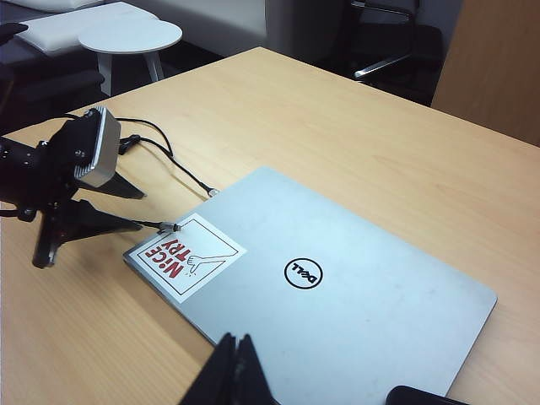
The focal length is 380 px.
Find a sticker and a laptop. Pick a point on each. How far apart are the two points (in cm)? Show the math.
Sticker: pixel (186, 256), depth ≈ 41.4 cm
Laptop: pixel (337, 278), depth ≈ 39.8 cm
Gap in the image plane ≈ 16.2 cm
Depth gap = 41.4 - 39.8 = 1.6 cm
Distance = √(gap in the image plane² + depth gap²) = √(16.2² + 1.6²) = 16.3 cm
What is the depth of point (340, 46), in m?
2.02
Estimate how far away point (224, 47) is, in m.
2.29
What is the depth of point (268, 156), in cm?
59.7
